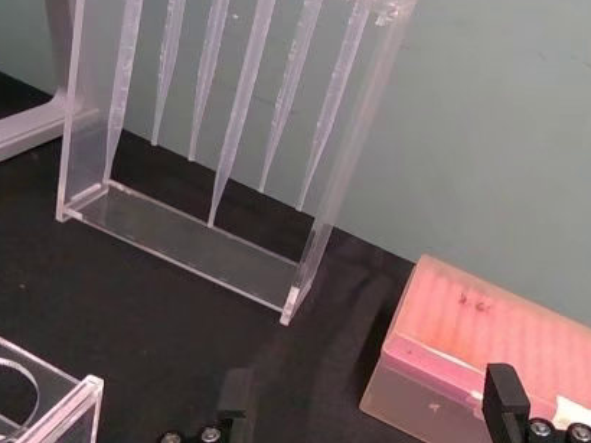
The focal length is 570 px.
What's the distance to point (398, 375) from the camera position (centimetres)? The depth is 28 cm.
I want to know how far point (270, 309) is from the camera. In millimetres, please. I'd estimate 340 mm.
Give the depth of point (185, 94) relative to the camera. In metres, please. About 0.81 m from the camera.
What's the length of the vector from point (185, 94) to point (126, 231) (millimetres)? I get 489 mm.
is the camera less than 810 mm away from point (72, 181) yes
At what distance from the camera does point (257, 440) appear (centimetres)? Estimated at 27 cm.
